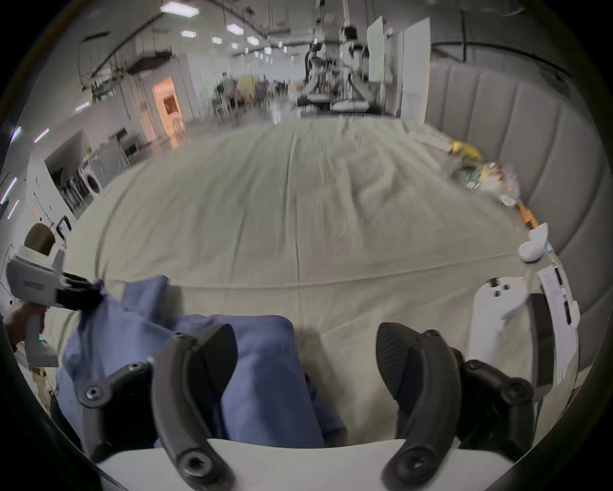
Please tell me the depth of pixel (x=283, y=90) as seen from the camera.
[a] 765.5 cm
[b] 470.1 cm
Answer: b
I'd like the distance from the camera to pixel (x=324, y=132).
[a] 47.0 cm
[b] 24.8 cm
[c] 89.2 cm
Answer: a
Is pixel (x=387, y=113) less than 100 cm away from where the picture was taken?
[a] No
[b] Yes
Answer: a
